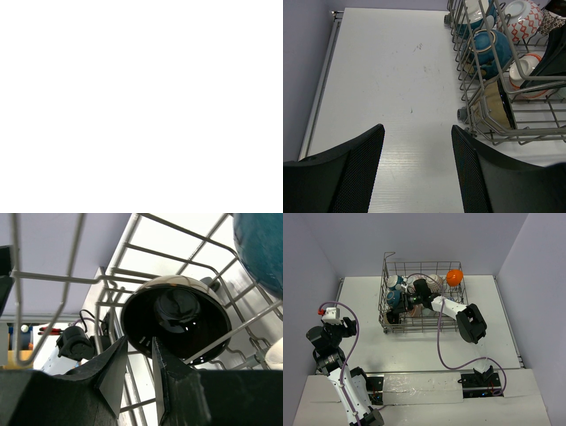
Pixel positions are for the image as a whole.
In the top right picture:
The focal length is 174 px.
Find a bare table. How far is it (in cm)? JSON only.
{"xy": [393, 66], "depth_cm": 48.8}
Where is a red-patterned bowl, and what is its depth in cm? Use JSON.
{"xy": [524, 17], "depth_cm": 43.3}
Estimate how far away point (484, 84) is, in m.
0.314
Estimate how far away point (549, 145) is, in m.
0.410
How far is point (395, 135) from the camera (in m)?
0.402
